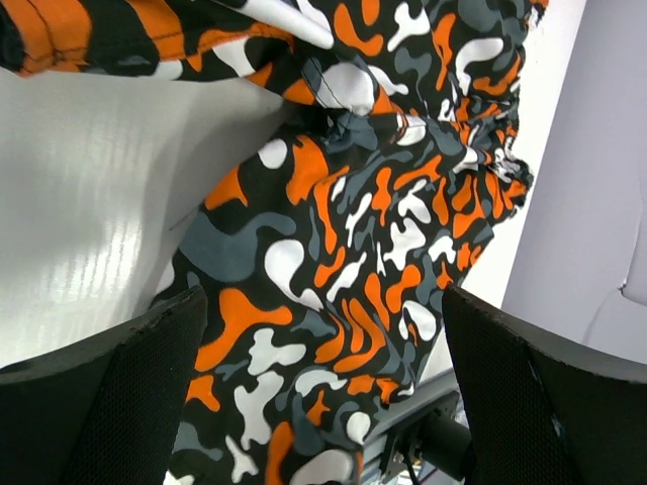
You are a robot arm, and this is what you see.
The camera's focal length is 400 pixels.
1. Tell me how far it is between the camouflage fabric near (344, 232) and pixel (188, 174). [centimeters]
11.3cm
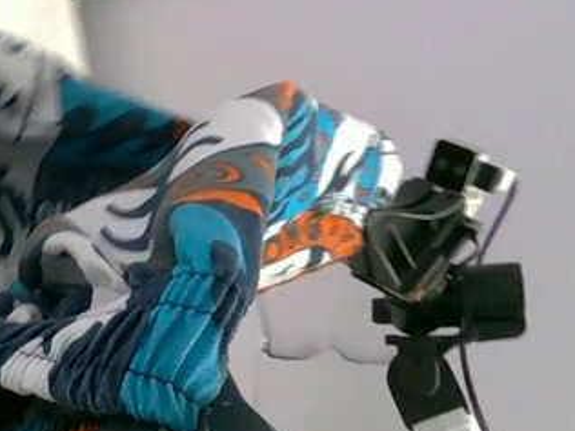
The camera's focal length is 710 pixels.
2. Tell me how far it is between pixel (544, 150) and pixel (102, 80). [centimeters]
57.9cm
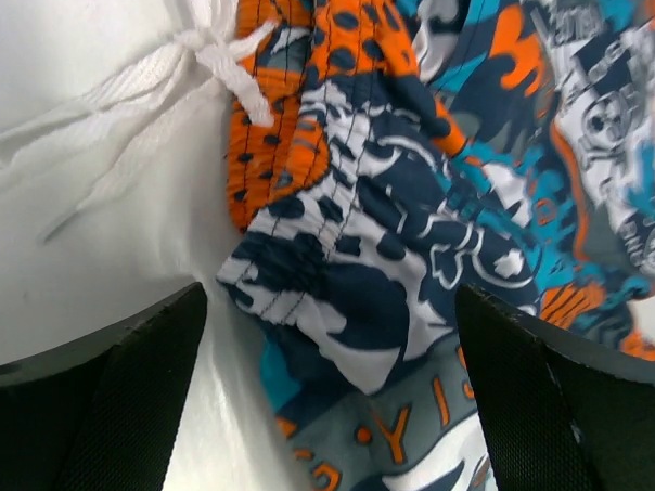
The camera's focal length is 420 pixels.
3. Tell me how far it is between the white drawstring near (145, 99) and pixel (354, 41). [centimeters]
7.7cm
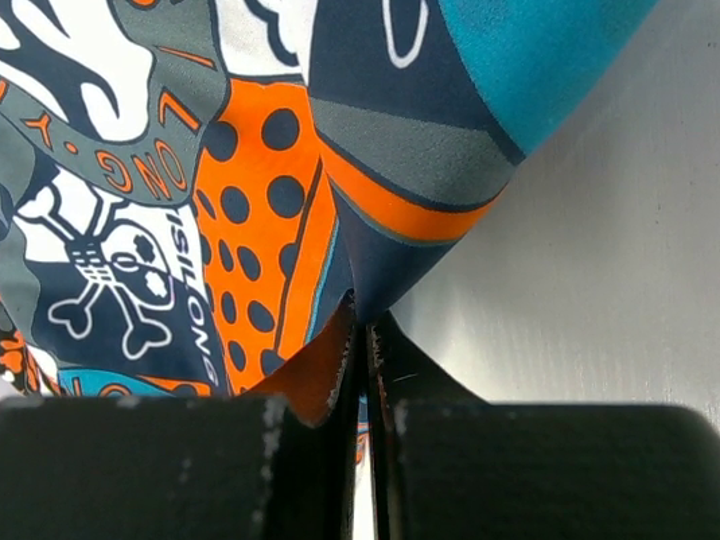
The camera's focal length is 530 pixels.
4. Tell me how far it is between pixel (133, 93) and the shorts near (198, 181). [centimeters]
3.8cm
